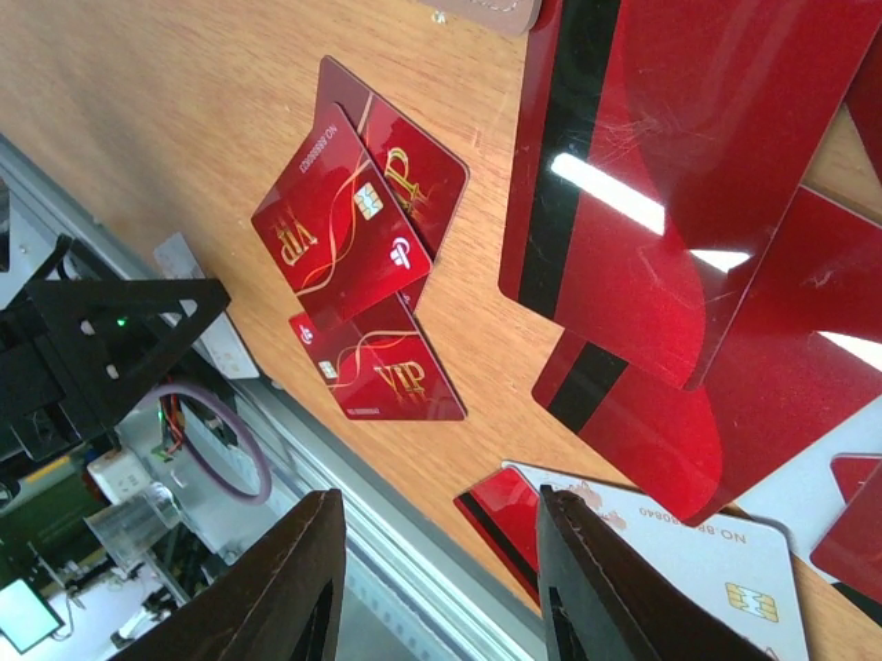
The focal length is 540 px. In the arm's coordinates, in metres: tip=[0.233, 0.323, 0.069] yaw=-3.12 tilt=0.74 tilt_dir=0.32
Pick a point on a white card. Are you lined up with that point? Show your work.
White card: pixel (726, 563)
Where the gripper would land if lowered vertically: (602, 356)
Error right in the picture ≈ 0.043 m
Error up in the picture ≈ -0.047 m
Picture right, in the arm's axes = (cos(yaw), sin(yaw)) = (cos(-3.12), sin(-3.12)) = (-1.000, -0.022)
Picture up, in the arm's axes = (-sin(yaw), cos(yaw)) = (0.022, -1.000)
Move = error right × picture right + error up × picture up = 0.043 × (-1.000, -0.022) + (-0.047) × (0.022, -1.000) = (-0.044, 0.046) m
Goal = tip + move = (0.233, 0.323) + (-0.044, 0.046) = (0.189, 0.369) m
Distance to move = √((-0.044)² + 0.046²) = 0.064 m
Lined up (within 0.02 m)? 0.064 ≥ 0.02, so no
